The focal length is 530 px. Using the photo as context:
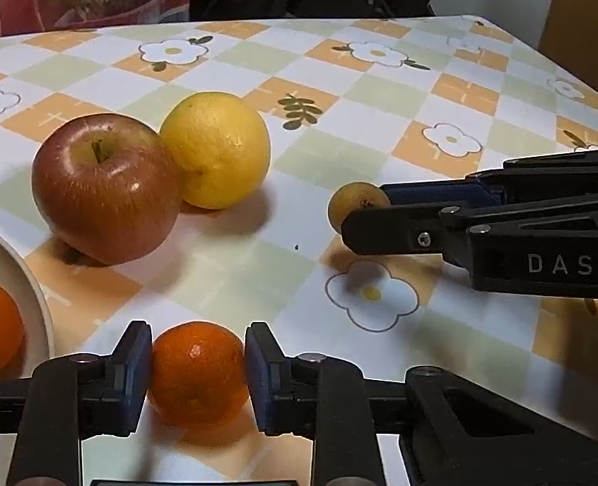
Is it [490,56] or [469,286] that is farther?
[490,56]

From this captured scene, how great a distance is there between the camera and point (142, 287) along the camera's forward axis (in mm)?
220

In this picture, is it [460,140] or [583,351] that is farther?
[460,140]

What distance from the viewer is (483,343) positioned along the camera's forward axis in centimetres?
22.4

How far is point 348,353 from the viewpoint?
212mm

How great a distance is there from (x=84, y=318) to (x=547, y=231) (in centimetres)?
17.3

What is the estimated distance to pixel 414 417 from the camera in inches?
3.71

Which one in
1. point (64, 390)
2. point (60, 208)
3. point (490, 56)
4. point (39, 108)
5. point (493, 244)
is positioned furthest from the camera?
point (490, 56)

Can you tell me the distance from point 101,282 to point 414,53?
372 millimetres

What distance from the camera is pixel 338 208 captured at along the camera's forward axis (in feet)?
0.73

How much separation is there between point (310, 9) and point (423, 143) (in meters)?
1.10

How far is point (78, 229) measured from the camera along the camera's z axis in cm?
19.3

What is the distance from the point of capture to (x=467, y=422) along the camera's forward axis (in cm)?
9.2

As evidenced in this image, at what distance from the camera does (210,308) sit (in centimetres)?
21.8

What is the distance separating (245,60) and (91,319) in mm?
272

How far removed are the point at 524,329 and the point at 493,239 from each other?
103 millimetres

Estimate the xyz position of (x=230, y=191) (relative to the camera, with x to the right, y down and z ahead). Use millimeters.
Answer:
(-31, -23, 240)

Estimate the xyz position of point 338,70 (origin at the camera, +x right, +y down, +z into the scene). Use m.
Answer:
(0.035, -0.138, 0.412)

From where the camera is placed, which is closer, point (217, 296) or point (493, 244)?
point (493, 244)

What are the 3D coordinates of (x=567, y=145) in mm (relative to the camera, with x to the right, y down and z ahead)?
(216, -71, 376)

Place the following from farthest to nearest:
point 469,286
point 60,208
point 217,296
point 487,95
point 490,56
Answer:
1. point 490,56
2. point 487,95
3. point 469,286
4. point 217,296
5. point 60,208

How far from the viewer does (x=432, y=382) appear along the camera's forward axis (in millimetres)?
99

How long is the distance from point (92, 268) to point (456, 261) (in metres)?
0.15
